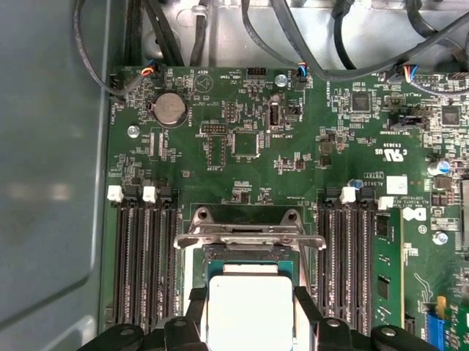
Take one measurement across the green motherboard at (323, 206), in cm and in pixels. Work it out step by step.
Physical size ≈ 21.8 cm
Endpoints: (108, 194), (464, 214)
Size in pixels = √((464 - 108)² + (214 - 194)²) = 357 px
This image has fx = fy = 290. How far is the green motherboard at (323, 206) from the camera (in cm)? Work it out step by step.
Distance = focal length · physical size / size in pixels = 290 · 21.8 / 357 = 17.7 cm
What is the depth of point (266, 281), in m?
0.149
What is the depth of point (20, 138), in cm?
11.4
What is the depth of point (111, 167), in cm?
18.5
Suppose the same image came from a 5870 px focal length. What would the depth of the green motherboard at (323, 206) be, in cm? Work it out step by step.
Distance = focal length · physical size / size in pixels = 5870 · 21.8 / 357 = 358.4 cm
